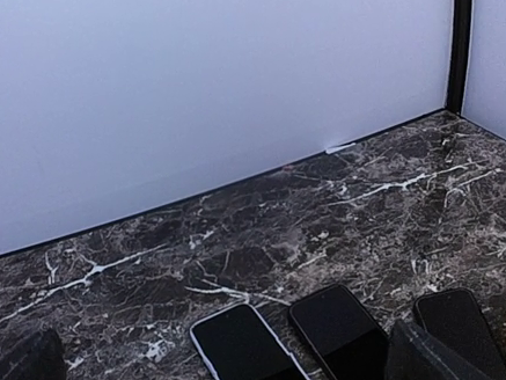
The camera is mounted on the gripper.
- left or right of the gripper, the black phone at [349, 344]?
- right
- How far away along the pointing direction is the black phone at [349, 344] from the gripper fingertips? Roughly is fine.
- 177 mm
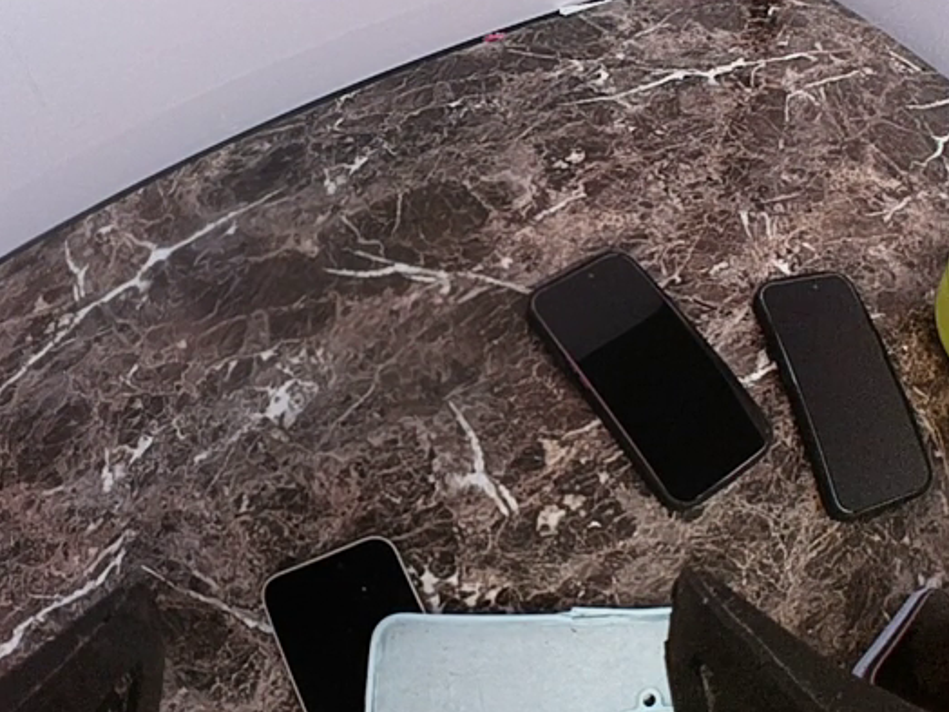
- left or right of the gripper, the glossy black slab phone at [326, 604]?
- left
- How far away along the pointing direction is the glossy black slab phone at [326, 604] from the gripper fingertips? Roughly is fine.
- 123 mm
